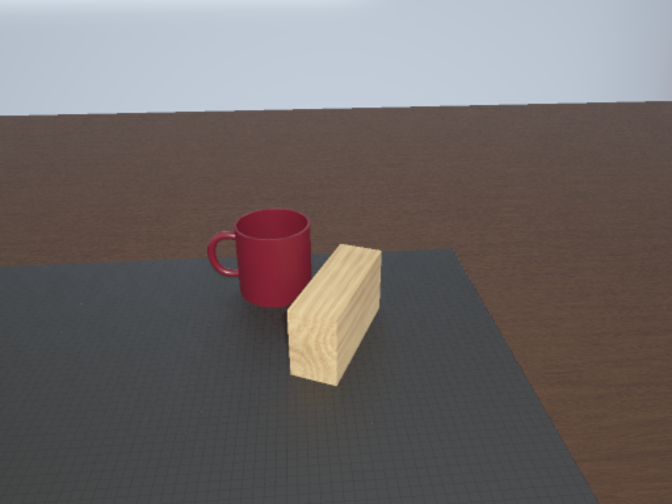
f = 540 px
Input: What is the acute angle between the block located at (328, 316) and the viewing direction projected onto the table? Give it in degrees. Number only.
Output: 21
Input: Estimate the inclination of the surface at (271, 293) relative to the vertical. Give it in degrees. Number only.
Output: 0
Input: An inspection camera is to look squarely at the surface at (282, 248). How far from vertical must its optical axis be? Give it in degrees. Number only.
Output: 90
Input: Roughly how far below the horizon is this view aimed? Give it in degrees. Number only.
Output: 28
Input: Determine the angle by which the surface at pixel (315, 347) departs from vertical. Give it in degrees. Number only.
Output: 0
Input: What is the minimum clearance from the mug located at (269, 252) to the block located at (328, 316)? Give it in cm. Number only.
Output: 4.1
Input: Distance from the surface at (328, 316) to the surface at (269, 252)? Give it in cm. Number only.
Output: 14.9
